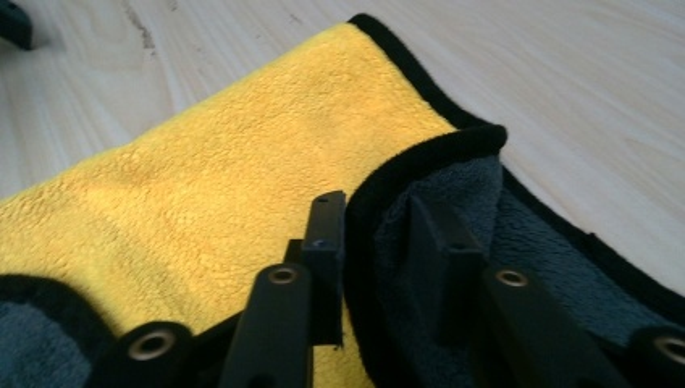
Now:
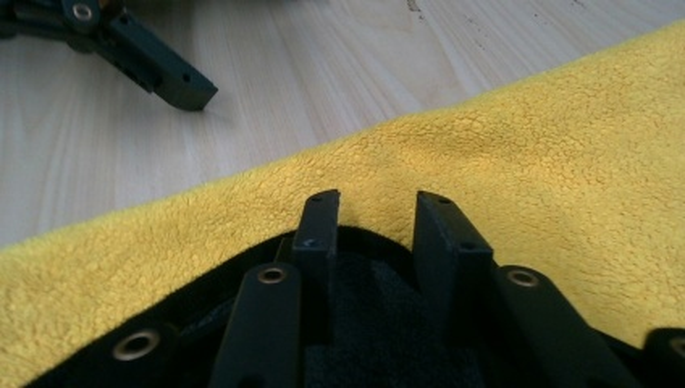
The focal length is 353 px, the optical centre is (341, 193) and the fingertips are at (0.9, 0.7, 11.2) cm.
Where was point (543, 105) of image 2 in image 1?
[193, 126]
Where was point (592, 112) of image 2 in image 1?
[241, 123]
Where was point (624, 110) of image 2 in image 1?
[270, 115]
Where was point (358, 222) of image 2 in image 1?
[21, 269]
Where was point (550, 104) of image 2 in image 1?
[199, 124]
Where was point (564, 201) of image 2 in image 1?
[217, 209]
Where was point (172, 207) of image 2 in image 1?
out of view
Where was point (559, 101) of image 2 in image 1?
[208, 119]
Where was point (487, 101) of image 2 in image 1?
[151, 132]
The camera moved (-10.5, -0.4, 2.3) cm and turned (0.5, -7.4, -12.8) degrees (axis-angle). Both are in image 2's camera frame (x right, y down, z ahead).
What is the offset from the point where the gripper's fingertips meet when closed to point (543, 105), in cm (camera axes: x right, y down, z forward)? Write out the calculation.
In image 1: (193, 126)
Lens distortion: small
Without the rotation = (193, 126) rotated by (-0.5, 7.4, 12.8) degrees = (261, 107)
Shift in x = 261 - 543 = -282 px
Pixels from centre = 261 - 341 = -80 px
Depth = (focal length * move right - pixels from centre * move ahead) / shift = (353 * (-10.5) - (-80) * 2.3) / (-282) = (-3706.5 - (-184)) / (-282) = -3522.5 / (-282) = 12.5 cm
Right of the camera = (x - centre x) * depth / focal length = (543 - 341) * 12.5 / 353 = 7.2 cm
Down from the camera = (y - centre y) * depth / focal length = (105 - 193) * 12.5 / 353 = -3.1 cm
Offset = (right, down, depth) - fingertips = (7.2, -3.1, 12.5) - (0.9, 0.7, 11.2) = (6.3, -3.8, 1.3) cm
Is that point where the fingertips would close? no
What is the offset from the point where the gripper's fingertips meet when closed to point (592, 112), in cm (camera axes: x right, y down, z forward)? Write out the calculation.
In image 1: (241, 123)
Lens distortion: small
Without the rotation = (241, 123) rotated by (-0.5, 7.4, 12.8) degrees = (306, 113)
Shift in x = 306 - 592 = -286 px
Pixels from centre = 306 - 341 = -35 px
Depth = (focal length * move right - pixels from centre * move ahead) / shift = (353 * (-10.5) - (-35) * 2.3) / (-286) = (-3706.5 - (-80.5)) / (-286) = -3626 / (-286) = 12.7 cm
Right of the camera = (x - centre x) * depth / focal length = (592 - 341) * 12.7 / 353 = 9.0 cm
Down from the camera = (y - centre y) * depth / focal length = (112 - 193) * 12.7 / 353 = -2.9 cm
Offset = (right, down, depth) - fingertips = (9.0, -2.9, 12.7) - (0.9, 0.7, 11.2) = (8.1, -3.6, 1.5) cm
Is that point where the fingertips would close? no
